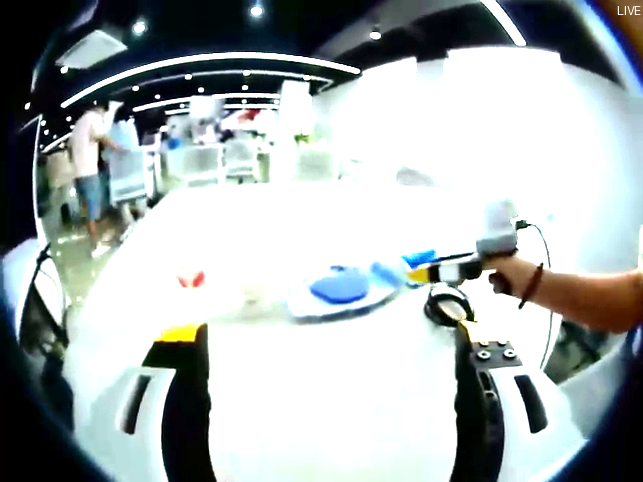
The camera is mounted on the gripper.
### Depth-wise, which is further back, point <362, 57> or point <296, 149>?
Point <362, 57>

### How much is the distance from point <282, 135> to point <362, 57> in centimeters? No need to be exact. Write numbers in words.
Two hundred seventy-eight centimetres

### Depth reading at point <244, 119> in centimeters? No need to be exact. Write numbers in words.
Five hundred two centimetres

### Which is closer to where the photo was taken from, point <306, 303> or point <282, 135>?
Point <306, 303>

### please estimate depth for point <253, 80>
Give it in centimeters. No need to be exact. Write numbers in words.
Four hundred forty centimetres

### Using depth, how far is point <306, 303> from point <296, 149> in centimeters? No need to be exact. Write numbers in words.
One hundred eighty-two centimetres

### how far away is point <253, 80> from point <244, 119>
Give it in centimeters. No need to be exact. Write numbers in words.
One hundred eighteen centimetres

